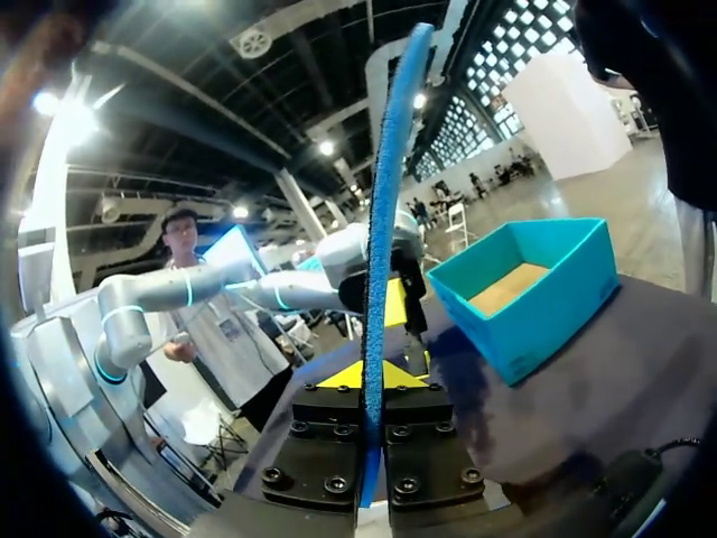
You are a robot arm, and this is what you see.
The insole at (387, 214) has a depth from the camera of 70 mm.
Checking the surface at (235, 420) against the surface at (263, 362), the farther from the camera turns out to be the surface at (235, 420).
Along the camera's viewing axis, the surface at (235, 334) is 871 mm out.
In the comparison between the surface at (223, 274) and the surface at (528, 222), the closer to the camera is the surface at (528, 222).
The distance from the surface at (548, 417) to the surface at (223, 274) is 821 mm.
The nearer to the camera, of the surface at (288, 113) and the surface at (548, 417), is the surface at (548, 417).
